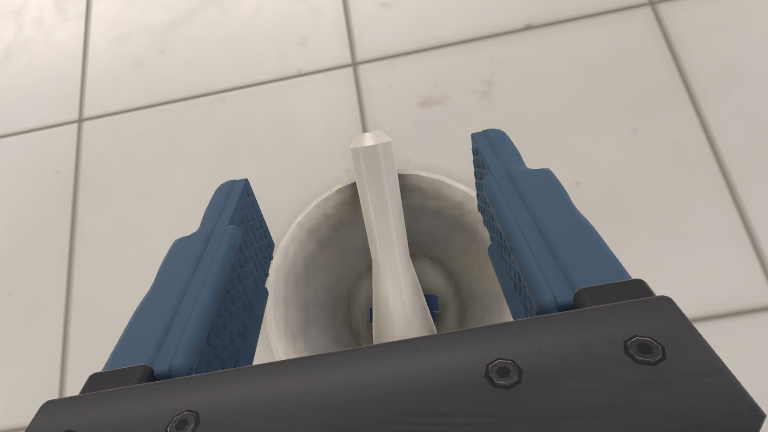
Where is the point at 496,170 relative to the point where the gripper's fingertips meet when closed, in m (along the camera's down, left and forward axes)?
(-0.004, -0.035, -0.032)

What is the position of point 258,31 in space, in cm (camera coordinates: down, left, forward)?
(-13.4, 9.1, 33.7)

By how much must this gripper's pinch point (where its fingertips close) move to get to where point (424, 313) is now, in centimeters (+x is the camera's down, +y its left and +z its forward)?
(5.4, -2.5, 6.6)

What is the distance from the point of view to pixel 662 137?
10.90 inches

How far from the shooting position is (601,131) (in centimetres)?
28.3

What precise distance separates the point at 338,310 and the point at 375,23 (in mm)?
201

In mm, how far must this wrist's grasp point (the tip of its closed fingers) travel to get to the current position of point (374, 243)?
63

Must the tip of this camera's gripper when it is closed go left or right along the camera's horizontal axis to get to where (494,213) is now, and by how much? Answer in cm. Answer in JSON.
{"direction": "right", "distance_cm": 3.2}

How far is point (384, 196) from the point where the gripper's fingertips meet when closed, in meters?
0.052

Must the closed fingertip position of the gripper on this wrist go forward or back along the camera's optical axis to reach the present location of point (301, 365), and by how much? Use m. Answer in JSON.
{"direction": "back", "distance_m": 0.086}

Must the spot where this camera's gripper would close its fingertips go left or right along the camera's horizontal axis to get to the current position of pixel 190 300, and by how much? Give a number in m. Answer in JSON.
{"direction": "left", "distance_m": 0.036}

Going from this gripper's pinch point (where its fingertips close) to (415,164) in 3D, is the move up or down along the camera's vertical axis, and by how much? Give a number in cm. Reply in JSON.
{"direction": "up", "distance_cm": 2.4}

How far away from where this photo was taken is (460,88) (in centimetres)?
30.3

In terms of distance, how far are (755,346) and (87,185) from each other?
0.407m

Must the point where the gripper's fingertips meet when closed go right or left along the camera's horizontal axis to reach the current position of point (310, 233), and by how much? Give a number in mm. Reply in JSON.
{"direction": "left", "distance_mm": 31}

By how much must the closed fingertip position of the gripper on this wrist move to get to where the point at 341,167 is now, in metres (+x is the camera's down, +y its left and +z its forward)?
(-0.023, 0.021, 0.143)

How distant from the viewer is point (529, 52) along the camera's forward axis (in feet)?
1.002

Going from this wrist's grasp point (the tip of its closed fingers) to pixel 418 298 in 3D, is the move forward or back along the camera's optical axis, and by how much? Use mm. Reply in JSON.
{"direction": "forward", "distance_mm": 65}

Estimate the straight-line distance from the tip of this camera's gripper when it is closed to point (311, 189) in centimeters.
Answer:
14.6

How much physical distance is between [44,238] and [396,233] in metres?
0.248
